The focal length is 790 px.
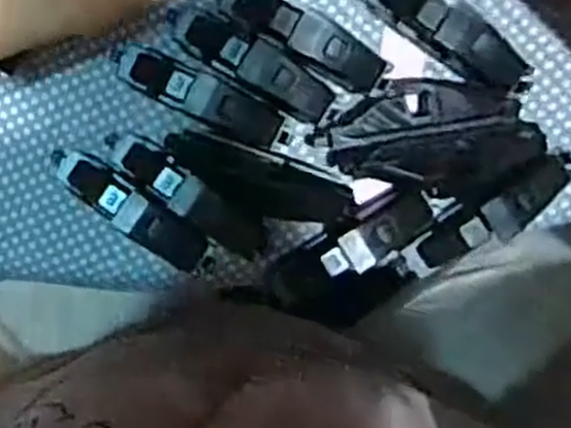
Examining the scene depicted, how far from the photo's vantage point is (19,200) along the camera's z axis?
333 mm

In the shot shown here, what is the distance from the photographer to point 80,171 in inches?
13.09

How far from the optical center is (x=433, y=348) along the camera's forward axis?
21.55 inches

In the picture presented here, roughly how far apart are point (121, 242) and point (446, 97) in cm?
14.7

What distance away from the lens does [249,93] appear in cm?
33.8

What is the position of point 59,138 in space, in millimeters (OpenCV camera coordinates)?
(-100, -33, 333)

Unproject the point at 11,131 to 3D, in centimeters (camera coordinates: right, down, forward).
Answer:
(-12.1, -3.7, 33.1)

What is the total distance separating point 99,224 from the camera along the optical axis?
33.8 centimetres

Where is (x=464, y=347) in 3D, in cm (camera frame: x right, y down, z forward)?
(11.0, 8.6, 53.7)

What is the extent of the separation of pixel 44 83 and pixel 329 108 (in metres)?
0.12

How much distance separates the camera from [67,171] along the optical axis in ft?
1.09

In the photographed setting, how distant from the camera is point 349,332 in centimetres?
57.0

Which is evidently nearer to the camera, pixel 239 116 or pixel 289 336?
pixel 239 116

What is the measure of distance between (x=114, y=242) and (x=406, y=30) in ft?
0.50

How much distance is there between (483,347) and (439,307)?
0.123 ft

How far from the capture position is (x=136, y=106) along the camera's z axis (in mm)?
337

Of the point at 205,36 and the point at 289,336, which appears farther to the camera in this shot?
the point at 289,336

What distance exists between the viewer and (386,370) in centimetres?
55.5

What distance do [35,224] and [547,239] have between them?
11.86 inches

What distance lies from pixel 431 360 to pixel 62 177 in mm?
306
